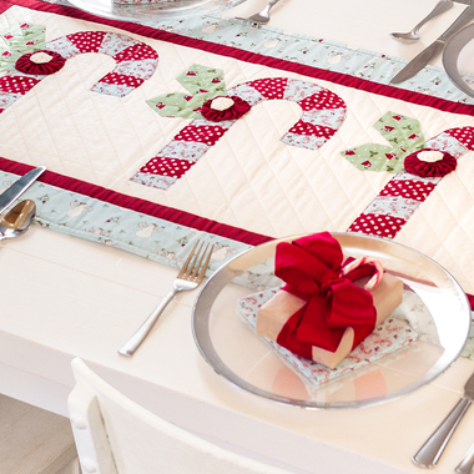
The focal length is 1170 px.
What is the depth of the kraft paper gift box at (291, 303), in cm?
111.8
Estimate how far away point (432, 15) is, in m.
1.63
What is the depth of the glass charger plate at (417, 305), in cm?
113.4
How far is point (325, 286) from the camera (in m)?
1.10
